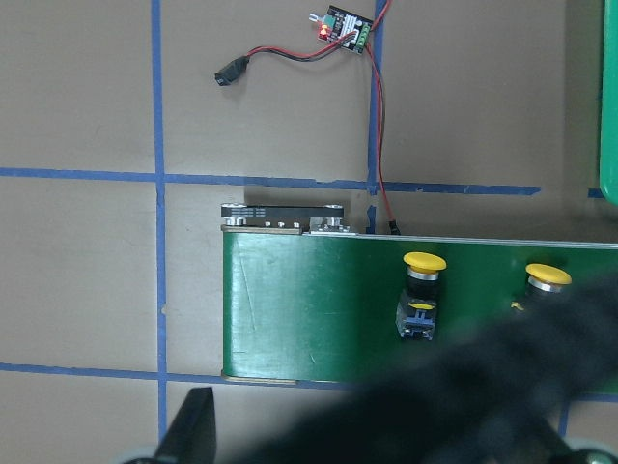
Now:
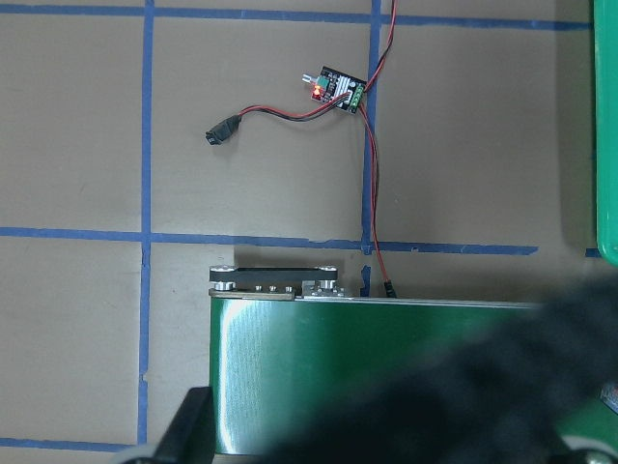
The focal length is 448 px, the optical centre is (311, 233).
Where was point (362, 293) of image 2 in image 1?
[368, 231]
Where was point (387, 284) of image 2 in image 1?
[392, 223]
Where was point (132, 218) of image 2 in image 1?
[146, 160]
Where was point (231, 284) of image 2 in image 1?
[241, 220]
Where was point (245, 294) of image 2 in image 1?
[255, 229]
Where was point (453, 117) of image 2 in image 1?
[460, 56]
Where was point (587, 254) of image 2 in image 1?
[590, 194]
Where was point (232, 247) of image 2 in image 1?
[242, 188]
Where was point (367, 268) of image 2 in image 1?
[372, 207]
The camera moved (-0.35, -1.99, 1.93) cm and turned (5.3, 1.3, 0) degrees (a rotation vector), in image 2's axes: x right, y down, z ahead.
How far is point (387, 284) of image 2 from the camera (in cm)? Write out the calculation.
Match in image 1: (392, 223)
Lens distortion: small
With the camera's turn undone = (392, 223) rotated by (-5.3, -1.3, 0) degrees = (382, 264)
Shift in y = 264 - 284 = -20 px
Pixels from centre = 264 - 233 = 31 px
Depth = (focal length * move down - pixels from centre * move ahead) / shift = (448 * (-1.99) - 31 * 1.93) / (-20) = (-891.52 - 59.83) / (-20) = -951.35 / (-20) = 47.6 cm
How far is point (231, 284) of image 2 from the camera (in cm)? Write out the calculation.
Match in image 1: (241, 220)
Lens distortion: small
With the camera's turn undone = (241, 220) rotated by (-5.3, -1.3, 0) degrees = (230, 262)
Shift in y = 262 - 284 = -22 px
Pixels from centre = 262 - 233 = 29 px
Depth = (focal length * move down - pixels from centre * move ahead) / shift = (448 * (-1.99) - 29 * 1.93) / (-22) = (-891.52 - 55.97) / (-22) = -947.49 / (-22) = 43.1 cm
